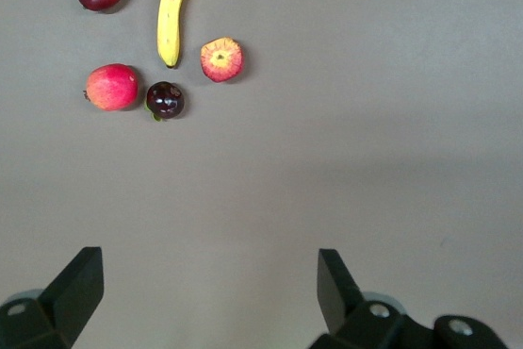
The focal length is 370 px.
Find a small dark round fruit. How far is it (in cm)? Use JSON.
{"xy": [164, 96], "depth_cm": 57.5}
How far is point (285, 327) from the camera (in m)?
0.670
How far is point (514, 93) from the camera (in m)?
0.590
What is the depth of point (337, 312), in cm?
12.1
